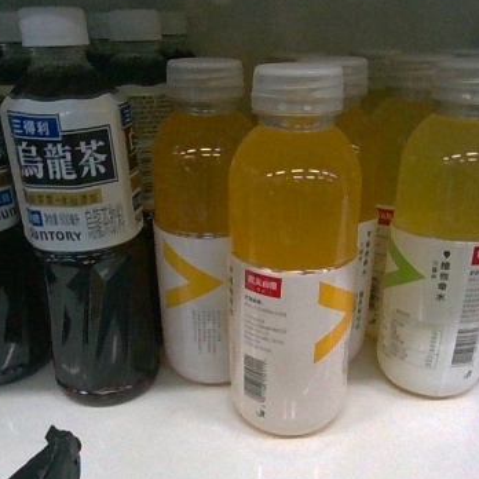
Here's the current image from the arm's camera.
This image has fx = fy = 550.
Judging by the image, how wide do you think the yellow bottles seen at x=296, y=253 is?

0.060 m

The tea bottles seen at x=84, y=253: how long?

0.202 m

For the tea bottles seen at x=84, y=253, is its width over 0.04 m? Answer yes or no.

yes

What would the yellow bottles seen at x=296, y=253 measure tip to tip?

0.181 m

